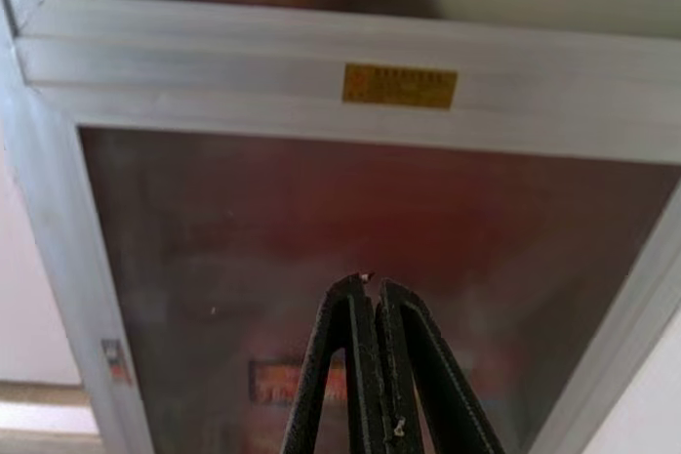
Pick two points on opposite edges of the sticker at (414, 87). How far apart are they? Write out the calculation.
Physical size ≈ 9.1 cm
Opposite edges: (344, 82), (454, 90)
Apparent size = √((454 − 344)² + (90 − 82)²) = 110 px
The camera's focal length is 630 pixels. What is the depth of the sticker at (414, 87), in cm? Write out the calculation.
Depth = focal length × physical size ÷ apparent size = 630 × 9.1 ÷ 110 = 52.1 cm
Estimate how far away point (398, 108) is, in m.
0.536
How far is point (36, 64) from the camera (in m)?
0.518
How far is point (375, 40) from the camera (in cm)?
49.9
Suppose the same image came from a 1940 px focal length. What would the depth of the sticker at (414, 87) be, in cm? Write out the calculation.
Depth = focal length × physical size ÷ apparent size = 1940 × 9.1 ÷ 110 = 160.5 cm
